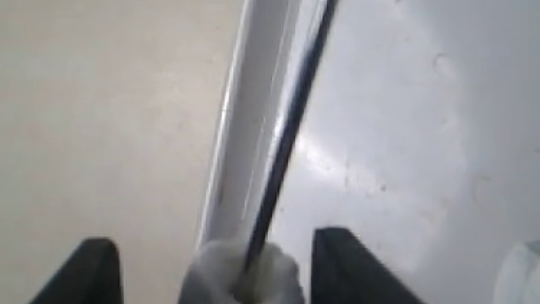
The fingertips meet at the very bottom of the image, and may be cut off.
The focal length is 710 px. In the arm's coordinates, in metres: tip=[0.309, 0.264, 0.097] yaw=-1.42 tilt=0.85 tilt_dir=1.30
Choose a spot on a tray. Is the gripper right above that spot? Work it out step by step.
Tray: pixel (490, 111)
Spot straight below the gripper: (494, 209)
Gap right in the image ≈ -0.003 m
Gap up in the image ≈ 0.028 m
Image right, in the arm's axes = (cos(yaw), sin(yaw)) = (cos(-1.42), sin(-1.42)) = (0.150, -0.989)
Image up, in the arm's axes = (-sin(yaw), cos(yaw)) = (0.989, 0.150)
Move = gap right × image right + gap up × image up = -0.003 × (0.150, -0.989) + 0.028 × (0.989, 0.150) = (0.027, 0.007) m
New position = tip + move = (0.309, 0.264) + (0.027, 0.007) = (0.336, 0.271) m
Length of the move = √(0.027² + 0.007²) = 0.028 m
Lined up (within 0.02 m)? 0.028 ≥ 0.02, so no
